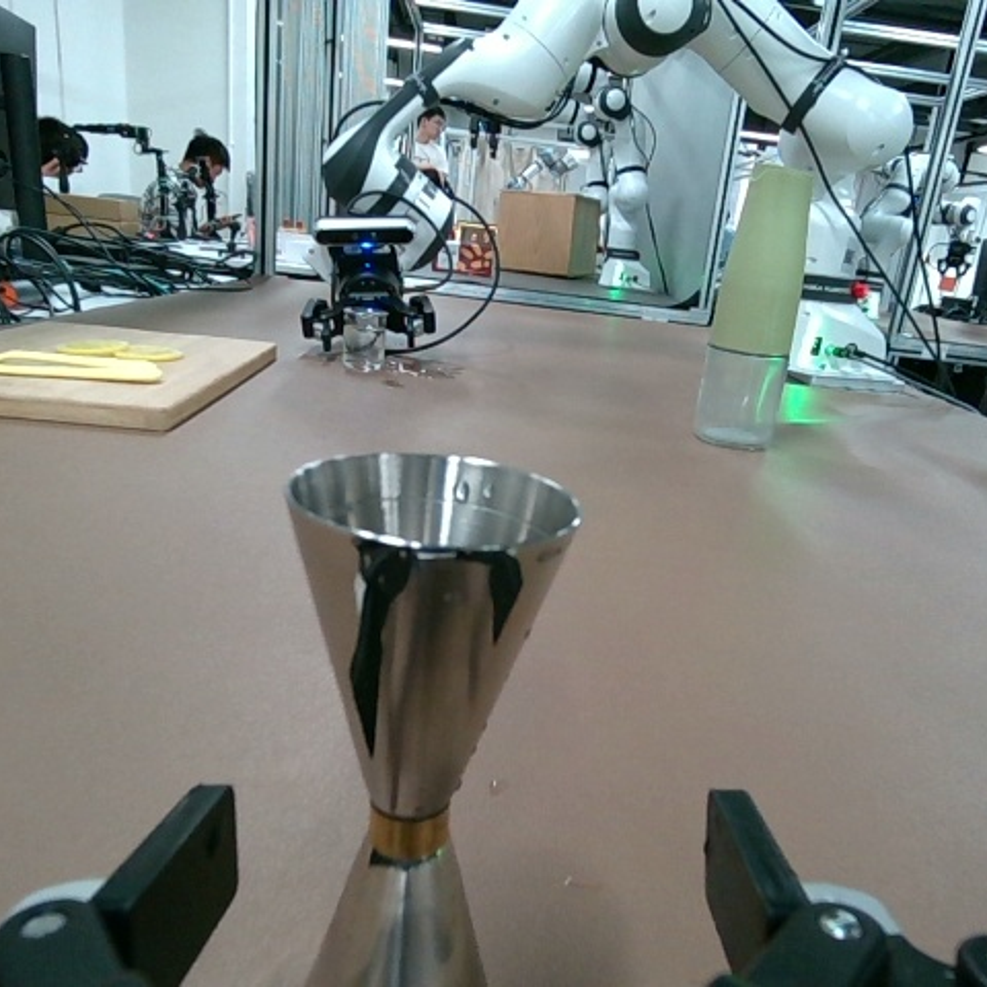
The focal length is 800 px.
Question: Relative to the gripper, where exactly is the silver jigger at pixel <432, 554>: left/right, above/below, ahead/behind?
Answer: left: 3 millimeters, up: 59 millimeters and back: 45 millimeters

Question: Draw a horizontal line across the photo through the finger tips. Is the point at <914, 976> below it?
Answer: yes

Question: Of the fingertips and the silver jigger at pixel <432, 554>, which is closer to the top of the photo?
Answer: the silver jigger at pixel <432, 554>

